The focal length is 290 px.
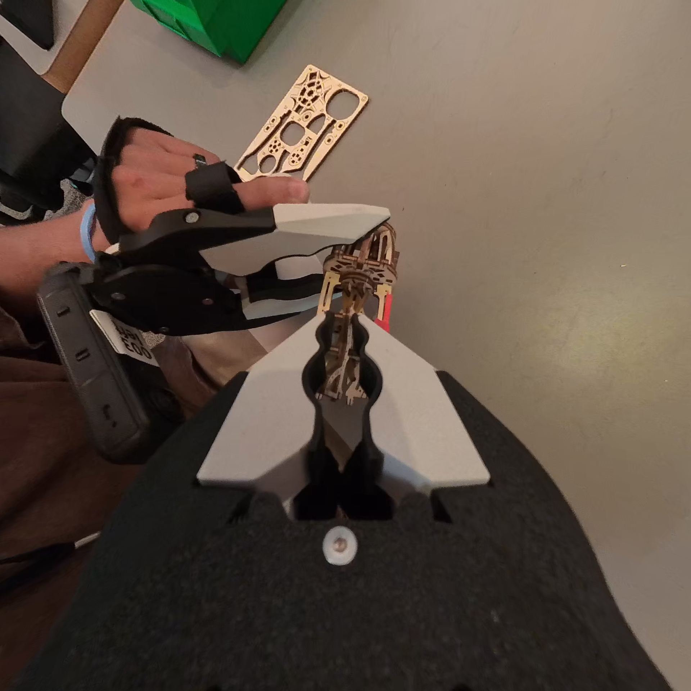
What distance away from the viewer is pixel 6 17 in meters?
0.411

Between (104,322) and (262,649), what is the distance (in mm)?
166

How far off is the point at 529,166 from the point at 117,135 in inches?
10.97

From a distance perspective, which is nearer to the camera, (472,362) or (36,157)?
(472,362)

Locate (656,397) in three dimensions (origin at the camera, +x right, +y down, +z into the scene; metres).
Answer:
(0.198, 0.033, 0.185)

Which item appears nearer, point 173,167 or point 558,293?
point 173,167

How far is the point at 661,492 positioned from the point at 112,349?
323mm

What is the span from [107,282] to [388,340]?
0.139m

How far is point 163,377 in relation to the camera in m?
0.166

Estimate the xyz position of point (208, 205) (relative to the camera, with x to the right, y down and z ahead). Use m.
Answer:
(-0.067, -0.069, 0.142)

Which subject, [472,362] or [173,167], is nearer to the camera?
[173,167]

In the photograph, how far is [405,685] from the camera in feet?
0.120

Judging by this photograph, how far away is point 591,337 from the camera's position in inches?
7.87

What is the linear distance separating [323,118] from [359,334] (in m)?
0.285

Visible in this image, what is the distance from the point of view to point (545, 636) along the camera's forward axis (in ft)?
0.131

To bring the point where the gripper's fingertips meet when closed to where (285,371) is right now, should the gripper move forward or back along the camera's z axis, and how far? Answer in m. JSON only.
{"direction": "back", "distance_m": 0.058}

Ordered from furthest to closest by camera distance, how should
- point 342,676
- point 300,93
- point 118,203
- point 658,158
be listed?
point 300,93, point 658,158, point 118,203, point 342,676

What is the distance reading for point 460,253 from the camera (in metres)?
0.236

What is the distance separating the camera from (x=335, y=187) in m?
0.282

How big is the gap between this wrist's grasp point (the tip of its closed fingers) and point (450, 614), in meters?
0.124

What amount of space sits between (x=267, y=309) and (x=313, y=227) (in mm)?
74

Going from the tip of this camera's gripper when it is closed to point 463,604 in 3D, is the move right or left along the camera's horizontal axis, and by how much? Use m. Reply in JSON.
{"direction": "right", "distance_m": 0.018}

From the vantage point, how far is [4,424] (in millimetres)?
189

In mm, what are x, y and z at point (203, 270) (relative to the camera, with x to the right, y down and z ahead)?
(-78, -41, 159)

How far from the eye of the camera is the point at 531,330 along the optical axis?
213mm

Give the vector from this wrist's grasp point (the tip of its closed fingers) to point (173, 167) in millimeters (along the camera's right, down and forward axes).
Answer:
(-99, -88, 16)

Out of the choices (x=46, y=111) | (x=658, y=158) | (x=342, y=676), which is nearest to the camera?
(x=342, y=676)
